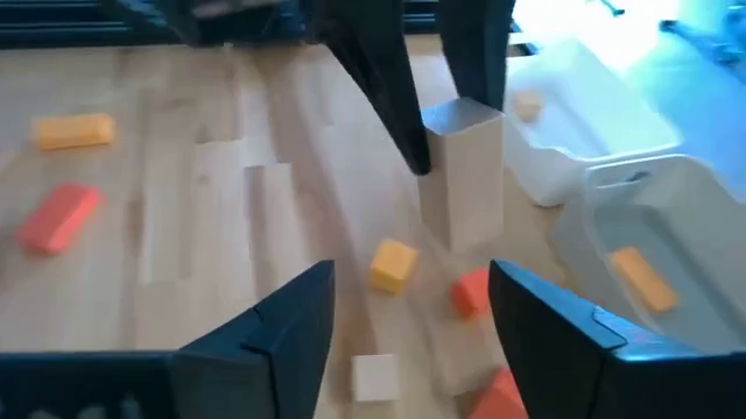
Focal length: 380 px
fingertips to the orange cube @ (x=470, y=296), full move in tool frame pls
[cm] right by 6.0 centimeters, down by 11.2 centimeters and forward by 15.9 centimeters
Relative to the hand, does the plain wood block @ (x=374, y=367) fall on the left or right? left
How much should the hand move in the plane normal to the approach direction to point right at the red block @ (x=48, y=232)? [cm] left by 27.7 centimeters and down by 6.6 centimeters
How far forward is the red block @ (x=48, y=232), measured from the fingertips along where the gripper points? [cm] 17.8 centimeters
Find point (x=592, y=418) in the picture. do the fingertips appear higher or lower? higher
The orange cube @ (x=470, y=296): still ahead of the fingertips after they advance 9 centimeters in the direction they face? yes
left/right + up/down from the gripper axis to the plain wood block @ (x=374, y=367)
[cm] left by 1.5 centimeters and down by 14.8 centimeters
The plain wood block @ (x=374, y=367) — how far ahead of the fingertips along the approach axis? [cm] 12.2 centimeters
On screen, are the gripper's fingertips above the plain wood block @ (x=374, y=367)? yes
